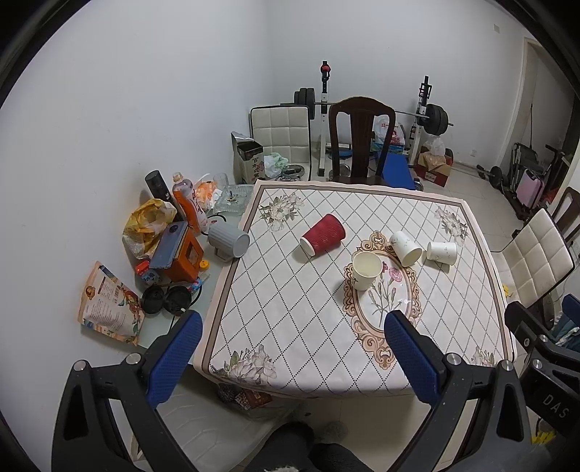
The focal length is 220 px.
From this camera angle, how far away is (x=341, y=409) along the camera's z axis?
87.5cm

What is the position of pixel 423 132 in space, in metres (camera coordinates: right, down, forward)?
(1.392, -1.189, 1.804)

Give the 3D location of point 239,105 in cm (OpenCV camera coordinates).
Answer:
(-32.2, -86.8, 115.3)

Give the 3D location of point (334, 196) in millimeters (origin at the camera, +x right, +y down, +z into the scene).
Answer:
(159, -179, 788)

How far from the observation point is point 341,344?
46.9 centimetres

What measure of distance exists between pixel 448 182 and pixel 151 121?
269.2cm

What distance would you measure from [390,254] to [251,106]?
1378mm

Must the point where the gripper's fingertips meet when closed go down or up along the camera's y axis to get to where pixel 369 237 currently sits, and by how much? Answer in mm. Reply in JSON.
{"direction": "up", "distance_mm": 59}

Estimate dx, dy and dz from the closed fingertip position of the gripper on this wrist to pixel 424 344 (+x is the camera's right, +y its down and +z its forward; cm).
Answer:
(5.7, 0.7, -5.5)

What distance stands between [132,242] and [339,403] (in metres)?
1.130

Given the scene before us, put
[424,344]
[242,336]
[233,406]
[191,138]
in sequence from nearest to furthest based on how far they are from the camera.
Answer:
[424,344] < [242,336] < [233,406] < [191,138]

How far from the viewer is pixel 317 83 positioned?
181.2 cm

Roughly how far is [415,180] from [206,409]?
94.31 inches

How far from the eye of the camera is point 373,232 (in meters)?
0.669

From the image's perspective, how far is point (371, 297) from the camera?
0.537 m

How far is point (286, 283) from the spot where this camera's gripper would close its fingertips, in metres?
0.457

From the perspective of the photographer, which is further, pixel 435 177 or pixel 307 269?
pixel 435 177

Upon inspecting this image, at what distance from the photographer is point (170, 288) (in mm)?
598

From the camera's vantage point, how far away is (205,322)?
52.4 cm

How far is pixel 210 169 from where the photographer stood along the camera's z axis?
973 mm

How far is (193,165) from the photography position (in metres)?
0.822

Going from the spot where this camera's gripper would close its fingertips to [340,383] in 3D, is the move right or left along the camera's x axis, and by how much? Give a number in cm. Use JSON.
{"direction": "right", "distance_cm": 10.9}

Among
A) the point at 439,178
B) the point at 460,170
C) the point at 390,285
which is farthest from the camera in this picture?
the point at 460,170

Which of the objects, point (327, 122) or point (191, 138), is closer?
point (191, 138)

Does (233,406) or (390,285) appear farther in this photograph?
(233,406)

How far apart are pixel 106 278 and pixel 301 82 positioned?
7.597 ft

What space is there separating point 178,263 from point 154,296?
0.159 metres
